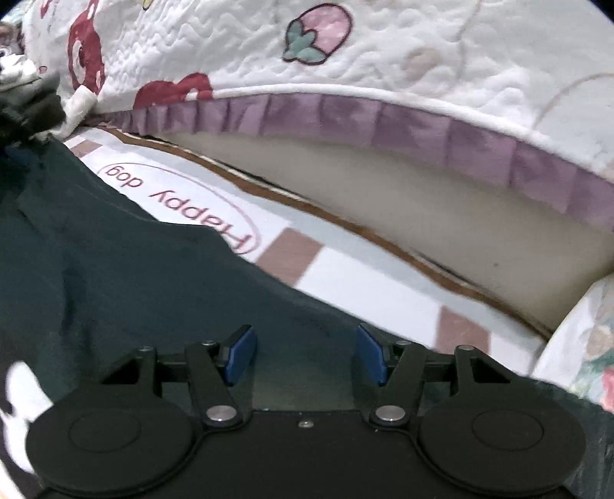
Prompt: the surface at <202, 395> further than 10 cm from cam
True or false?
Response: false

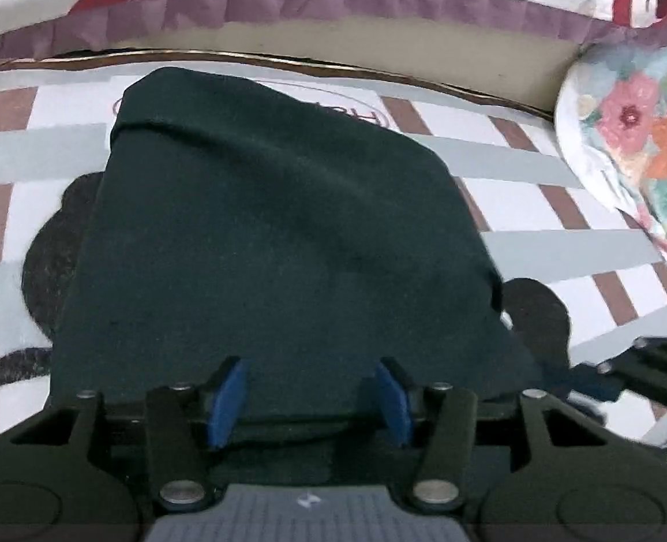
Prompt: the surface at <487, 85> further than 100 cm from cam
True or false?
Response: false

